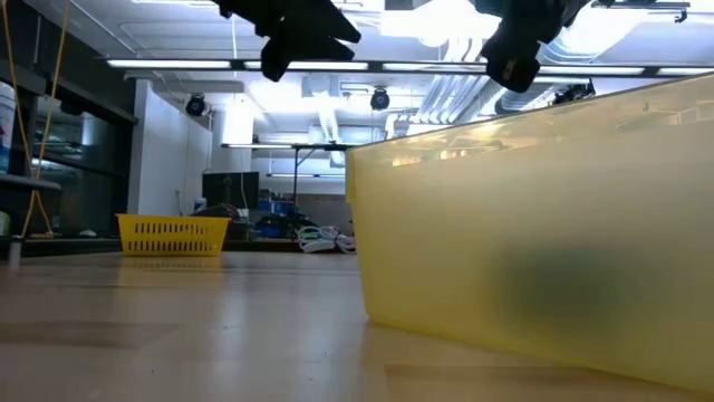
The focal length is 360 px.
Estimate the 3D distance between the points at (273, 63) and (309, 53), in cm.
5.3
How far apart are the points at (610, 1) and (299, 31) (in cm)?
39.3
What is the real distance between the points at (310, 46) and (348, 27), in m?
0.051
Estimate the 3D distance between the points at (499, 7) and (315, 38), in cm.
24.1
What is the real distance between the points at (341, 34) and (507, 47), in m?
0.184
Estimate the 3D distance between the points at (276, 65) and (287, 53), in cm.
3.5
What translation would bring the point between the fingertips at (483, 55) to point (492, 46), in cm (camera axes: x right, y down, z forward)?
0.8, -0.8, -0.4
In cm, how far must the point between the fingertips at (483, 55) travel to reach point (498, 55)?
1.7
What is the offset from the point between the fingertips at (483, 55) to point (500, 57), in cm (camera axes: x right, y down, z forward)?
2.1, 0.0, 0.6
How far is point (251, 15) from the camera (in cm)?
37.6
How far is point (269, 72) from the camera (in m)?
0.450
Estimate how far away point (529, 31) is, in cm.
39.6
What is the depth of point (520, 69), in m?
0.491
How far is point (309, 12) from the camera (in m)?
0.360
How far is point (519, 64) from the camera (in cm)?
48.7
